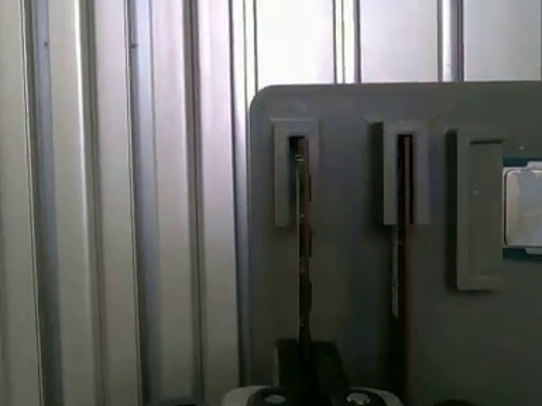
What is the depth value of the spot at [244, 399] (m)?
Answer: ~0.122 m
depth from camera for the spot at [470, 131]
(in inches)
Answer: ~7.7 in
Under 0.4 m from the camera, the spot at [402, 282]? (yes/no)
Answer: Yes
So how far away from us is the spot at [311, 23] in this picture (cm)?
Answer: ~20.7 cm
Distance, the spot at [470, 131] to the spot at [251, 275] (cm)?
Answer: ~9.5 cm
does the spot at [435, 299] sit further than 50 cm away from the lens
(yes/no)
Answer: No
